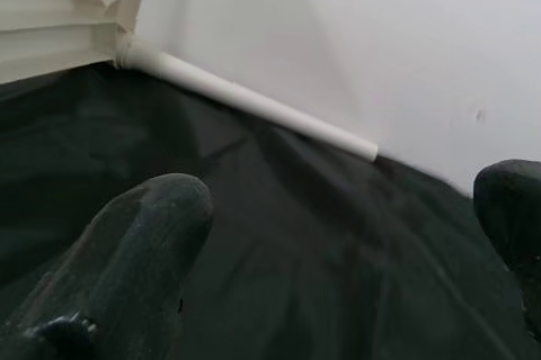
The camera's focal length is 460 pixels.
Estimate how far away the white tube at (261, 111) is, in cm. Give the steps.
Actual size: about 35.8 cm
Endpoints: (117, 47), (371, 160)
Apparent size = sqrt((371 - 117)^2 + (160 - 47)^2) = 278 px
Distance from the camera = focal length * actual size / apparent size = 460 * 35.8 / 278 = 59.2 cm
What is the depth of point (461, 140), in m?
0.580
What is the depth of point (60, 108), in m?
0.429
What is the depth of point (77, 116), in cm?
42.3
